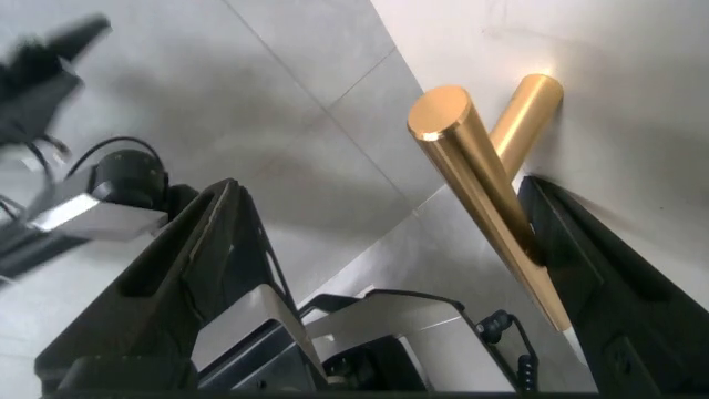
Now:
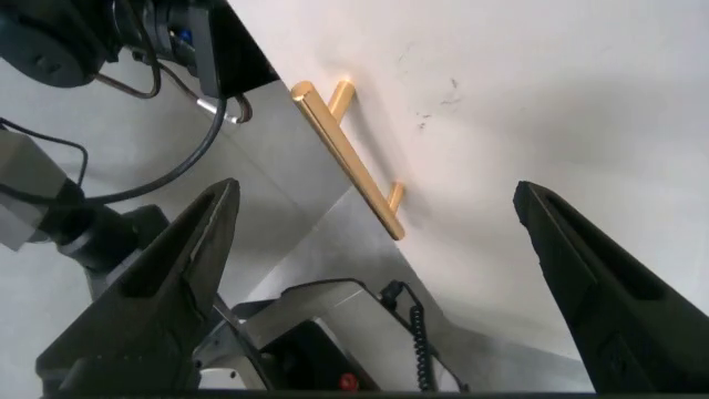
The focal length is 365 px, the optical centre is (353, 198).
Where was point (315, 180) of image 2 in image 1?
[421, 161]
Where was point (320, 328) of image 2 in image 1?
[403, 349]
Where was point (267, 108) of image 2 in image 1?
[374, 77]
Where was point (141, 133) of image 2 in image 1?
[235, 103]
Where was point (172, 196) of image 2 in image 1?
[265, 169]
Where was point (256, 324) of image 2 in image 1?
[335, 323]
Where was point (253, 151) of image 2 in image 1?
[353, 126]
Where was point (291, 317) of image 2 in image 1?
[373, 327]
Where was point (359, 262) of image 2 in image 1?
[460, 263]
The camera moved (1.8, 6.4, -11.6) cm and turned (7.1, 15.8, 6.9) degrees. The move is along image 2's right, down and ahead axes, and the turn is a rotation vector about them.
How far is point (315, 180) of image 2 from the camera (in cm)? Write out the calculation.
Match in image 1: (421, 161)
Lens distortion: small
Without the rotation = (421, 161) rotated by (-7.1, -15.8, -6.9) degrees = (317, 205)
Shift in y = 205 − 180 = 25 px
Pixels from centre = 205 − 198 = 7 px
Depth = (focal length × move down − pixels from centre × move ahead) ÷ shift = (365 × 6.4 − 7 × (-11.6)) ÷ 25 = (2336 − (-81.2)) ÷ 25 = 2417.2 ÷ 25 = 96.7 cm
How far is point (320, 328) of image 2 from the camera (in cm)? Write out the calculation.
Match in image 1: (403, 349)
Lens distortion: small
Without the rotation = (403, 349) rotated by (-7.1, -15.8, -6.9) degrees = (323, 403)
Shift in y = 403 − 328 = 75 px
Pixels from centre = 403 − 198 = 205 px
Depth = (focal length × move down − pixels from centre × move ahead) ÷ shift = (365 × 6.4 − 205 × (-11.6)) ÷ 75 = (2336 − (-2378)) ÷ 75 = 4714 ÷ 75 = 62.9 cm
